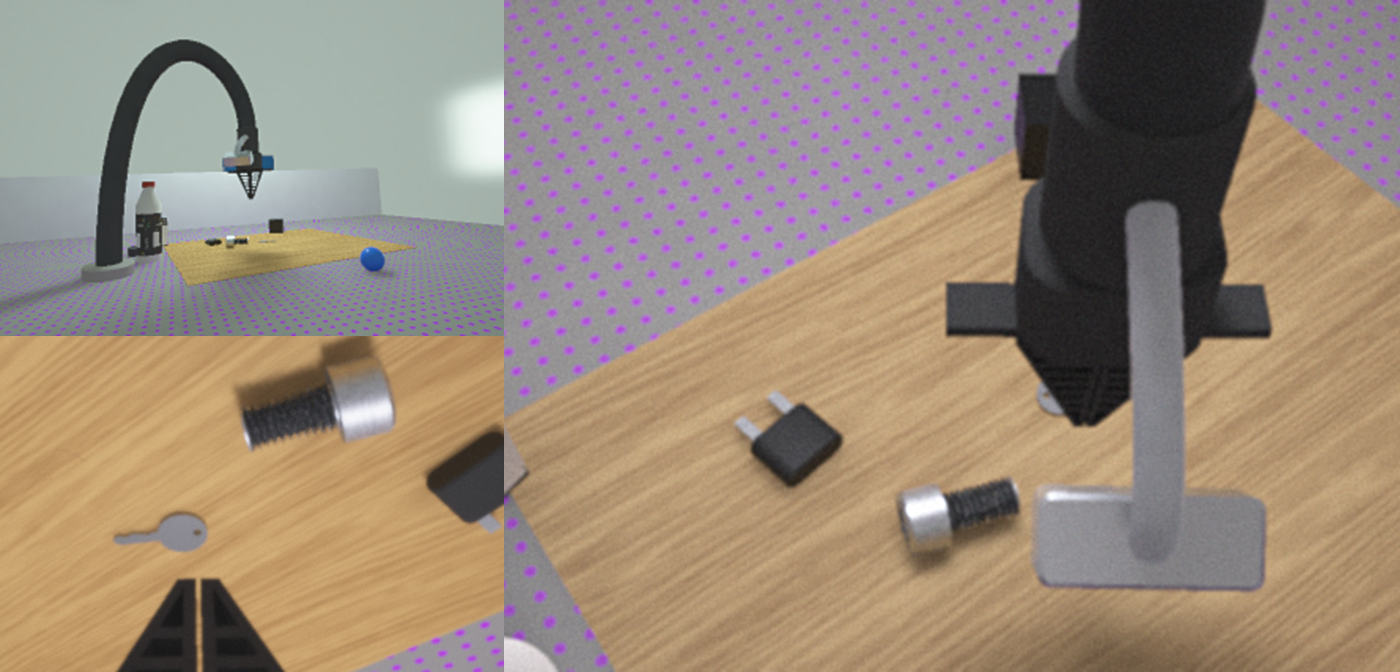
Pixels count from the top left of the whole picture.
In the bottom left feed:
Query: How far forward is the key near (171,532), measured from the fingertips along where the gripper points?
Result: 12.3 centimeters
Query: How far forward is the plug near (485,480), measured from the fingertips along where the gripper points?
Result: 11.0 centimeters
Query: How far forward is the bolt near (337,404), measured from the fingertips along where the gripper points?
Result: 9.7 centimeters
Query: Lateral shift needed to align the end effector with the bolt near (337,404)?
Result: right 5.3 centimeters
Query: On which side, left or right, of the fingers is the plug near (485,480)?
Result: right
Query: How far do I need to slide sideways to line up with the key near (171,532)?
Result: left 1.2 centimeters
